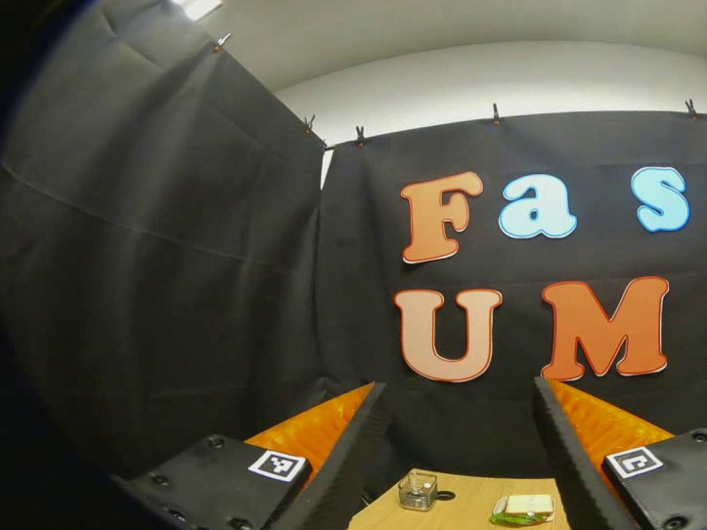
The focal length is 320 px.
Please tell me whether point (377,14) or point (437,238) is farther from the camera.
Of point (377,14) and point (437,238), the more distant from the viewpoint is point (377,14).
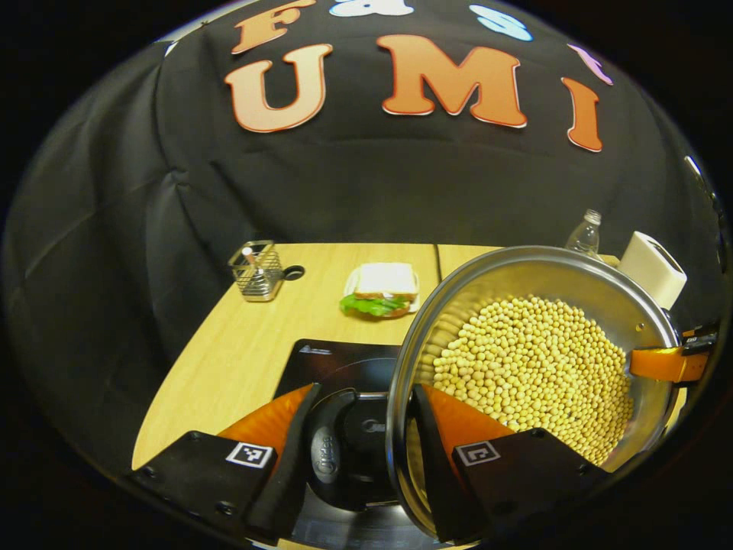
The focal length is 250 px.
Please tell me whether point (185,389) or point (392,110) is farther from the camera.
Of point (185,389) and point (392,110), the more distant from the viewpoint is point (392,110).
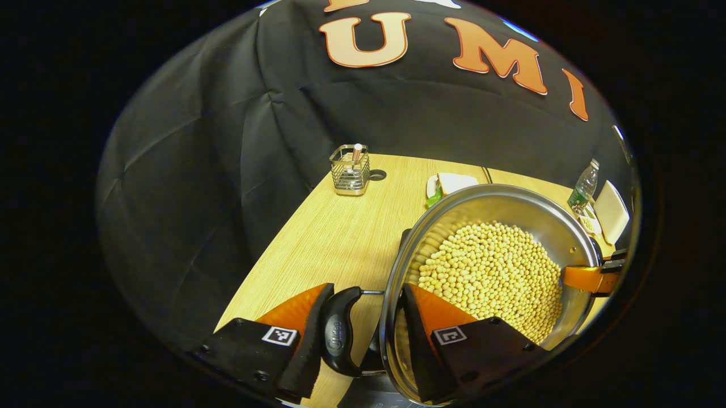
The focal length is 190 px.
Please tell me whether point (304,272) or point (450,280) is farther from the camera.
Of point (304,272) and point (450,280), the more distant from the viewpoint is point (304,272).
